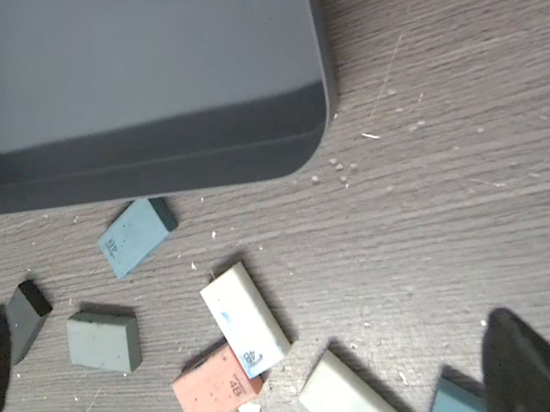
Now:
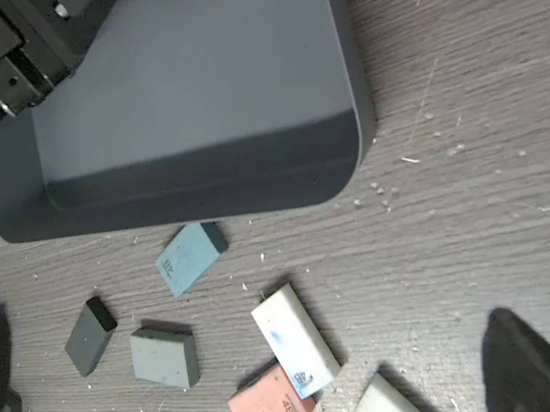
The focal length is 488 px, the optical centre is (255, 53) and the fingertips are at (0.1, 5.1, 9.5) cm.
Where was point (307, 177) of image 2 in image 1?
[266, 152]
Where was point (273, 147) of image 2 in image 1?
[231, 121]
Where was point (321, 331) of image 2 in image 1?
[272, 310]
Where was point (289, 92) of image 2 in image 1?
[252, 64]
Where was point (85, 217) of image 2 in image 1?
[19, 194]
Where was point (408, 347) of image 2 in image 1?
[359, 322]
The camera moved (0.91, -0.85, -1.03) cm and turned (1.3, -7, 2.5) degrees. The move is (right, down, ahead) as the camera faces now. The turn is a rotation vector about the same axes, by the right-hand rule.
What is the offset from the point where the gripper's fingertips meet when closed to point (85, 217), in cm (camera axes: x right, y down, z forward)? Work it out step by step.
Same point in image 1: (19, 194)
Lens distortion: small, but non-square pixels can throw off triangulation
Depth ≈ 31.8 cm
Right of the camera ≈ -11.1 cm
Down from the camera ≈ 10.0 cm
Offset = (right, down, depth) − fingertips = (-11.1, 10.0, 31.8) − (0.1, 5.1, 9.5) = (-11.2, 4.9, 22.3) cm
Between the fingers? no
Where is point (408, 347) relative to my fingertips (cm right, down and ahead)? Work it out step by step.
Same point in image 1: (359, 322)
Lens distortion: small
Corrected for the turn = (359, 322) rotated by (-1.3, 7, -2.5) degrees = (438, 340)
Parallax in x = 438 − 408 = 30 px
Pixels from centre = 438 − 255 = 183 px
Depth = (focal length × move right − pixels from centre × move ahead) / parallax = (488 × 0.91 − 183 × (-1.03)) / 30 = (444.08 − (-188.49)) / 30 = 632.57 / 30 = 21.1 cm
Right of the camera ≈ 6.6 cm
Down from the camera ≈ 11.9 cm
Offset = (right, down, depth) − fingertips = (6.6, 11.9, 21.1) − (0.1, 5.1, 9.5) = (6.5, 6.8, 11.6) cm
Between the fingers? no
